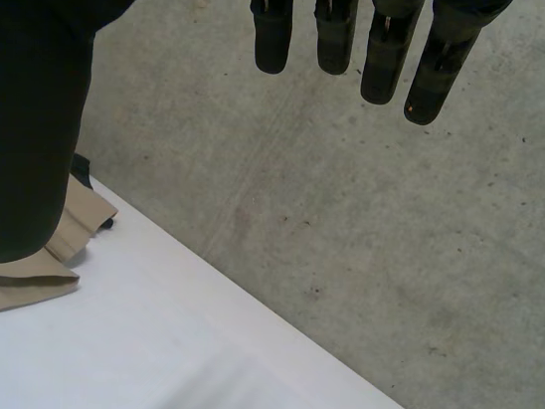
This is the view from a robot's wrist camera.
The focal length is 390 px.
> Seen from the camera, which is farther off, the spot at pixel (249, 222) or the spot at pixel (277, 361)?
Between the spot at pixel (249, 222) and the spot at pixel (277, 361), the greater distance from the camera belongs to the spot at pixel (249, 222).
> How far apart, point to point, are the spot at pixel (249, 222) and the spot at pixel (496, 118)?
Between the spot at pixel (249, 222) and the spot at pixel (496, 118), the distance is 17 inches.
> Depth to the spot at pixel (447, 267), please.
Along the camera's viewing axis, the spot at pixel (447, 267) is 24 inches out.
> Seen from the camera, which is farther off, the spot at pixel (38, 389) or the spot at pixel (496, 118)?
Ranking the spot at pixel (38, 389) and the spot at pixel (496, 118) by depth, the farther comes out as the spot at pixel (496, 118).
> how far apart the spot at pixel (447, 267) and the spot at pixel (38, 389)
The real-world distance between the spot at pixel (447, 267) and the spot at pixel (38, 389) is approximately 22 inches.
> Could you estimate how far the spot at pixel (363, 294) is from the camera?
Seen from the camera, the spot at pixel (363, 294) lies at a depth of 26 inches.
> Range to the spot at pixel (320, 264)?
The estimated depth of the spot at pixel (320, 264) from the camera is 27 inches.
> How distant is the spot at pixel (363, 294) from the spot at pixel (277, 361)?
A string stretched from the spot at pixel (277, 361) to the spot at pixel (363, 294) would measure 8 inches.
